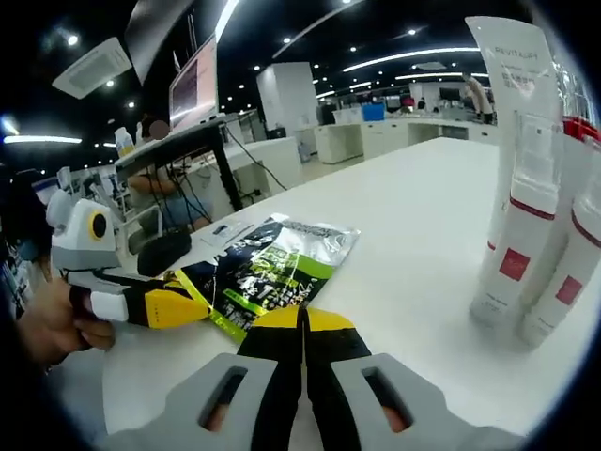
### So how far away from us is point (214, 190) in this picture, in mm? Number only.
1549

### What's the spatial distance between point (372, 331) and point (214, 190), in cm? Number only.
168.0

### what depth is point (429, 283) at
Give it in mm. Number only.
133

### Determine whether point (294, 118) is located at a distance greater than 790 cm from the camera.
no

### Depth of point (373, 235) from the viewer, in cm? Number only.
21.0

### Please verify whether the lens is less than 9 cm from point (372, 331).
no

